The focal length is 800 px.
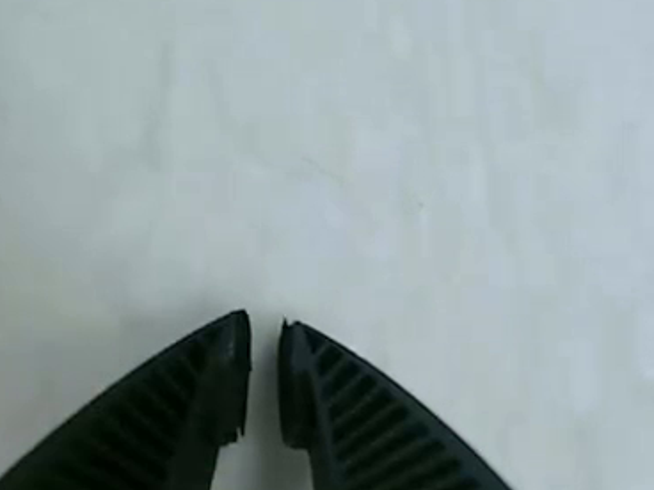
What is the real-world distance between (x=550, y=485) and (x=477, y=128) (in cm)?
5.4

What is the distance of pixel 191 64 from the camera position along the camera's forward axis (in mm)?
124

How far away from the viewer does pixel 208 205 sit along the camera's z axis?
0.122m

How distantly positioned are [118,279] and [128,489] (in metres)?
0.039

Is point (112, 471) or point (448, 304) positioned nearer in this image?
point (112, 471)

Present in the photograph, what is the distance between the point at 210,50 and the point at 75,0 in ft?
0.074

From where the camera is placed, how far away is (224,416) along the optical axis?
4.38 inches

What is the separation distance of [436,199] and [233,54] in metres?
0.038

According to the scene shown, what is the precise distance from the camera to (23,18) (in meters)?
0.125

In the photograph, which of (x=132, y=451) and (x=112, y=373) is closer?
(x=132, y=451)

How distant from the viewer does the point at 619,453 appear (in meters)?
0.118

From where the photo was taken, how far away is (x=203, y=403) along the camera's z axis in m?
0.105

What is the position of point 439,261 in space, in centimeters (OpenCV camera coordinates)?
(1.7, 0.3, 12.1)

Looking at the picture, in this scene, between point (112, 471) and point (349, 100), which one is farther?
point (349, 100)

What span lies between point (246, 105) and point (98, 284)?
3.6 cm

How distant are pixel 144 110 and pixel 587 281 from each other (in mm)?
72

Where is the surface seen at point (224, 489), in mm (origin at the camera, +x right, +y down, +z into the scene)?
(-15, 37, 119)

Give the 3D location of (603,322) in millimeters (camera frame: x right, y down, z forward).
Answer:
(41, 11, 119)

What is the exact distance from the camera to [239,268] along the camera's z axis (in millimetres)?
121

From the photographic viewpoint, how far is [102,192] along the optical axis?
12.3cm

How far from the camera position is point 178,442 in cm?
9.9
